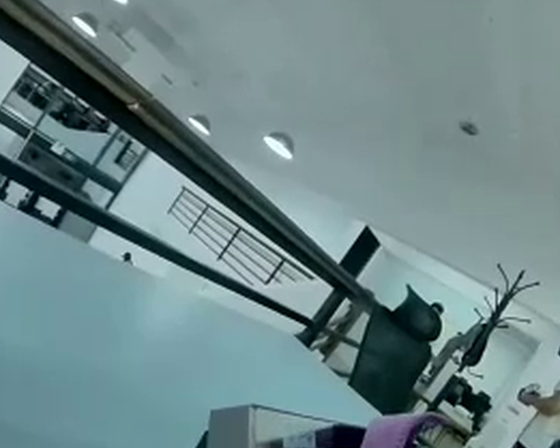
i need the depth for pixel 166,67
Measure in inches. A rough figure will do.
241 in
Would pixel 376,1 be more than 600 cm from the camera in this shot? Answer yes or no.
No
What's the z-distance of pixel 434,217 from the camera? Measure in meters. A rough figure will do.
4.20 m
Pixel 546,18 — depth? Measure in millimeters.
1931 mm
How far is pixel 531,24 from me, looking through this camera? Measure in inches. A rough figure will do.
82 in
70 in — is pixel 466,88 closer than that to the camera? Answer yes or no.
No
